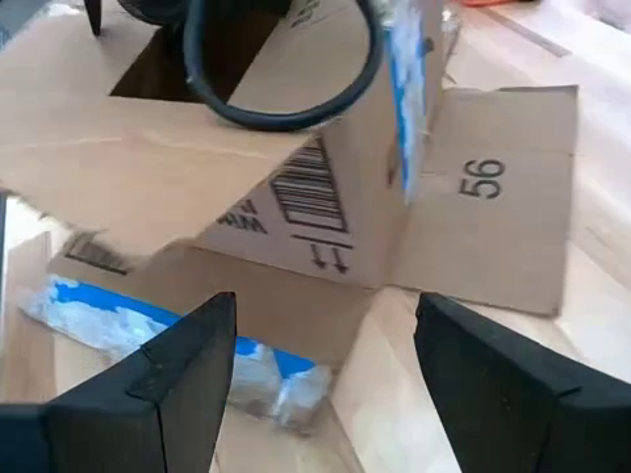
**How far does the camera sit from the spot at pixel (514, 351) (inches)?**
2.9 in

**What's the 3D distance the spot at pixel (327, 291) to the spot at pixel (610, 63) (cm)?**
29.6 cm

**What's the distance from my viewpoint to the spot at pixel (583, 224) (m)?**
0.280 m

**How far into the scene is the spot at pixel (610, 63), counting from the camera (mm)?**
356 mm

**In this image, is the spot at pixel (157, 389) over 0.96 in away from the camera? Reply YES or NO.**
YES

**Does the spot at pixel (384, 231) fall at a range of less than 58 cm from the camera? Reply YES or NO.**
YES

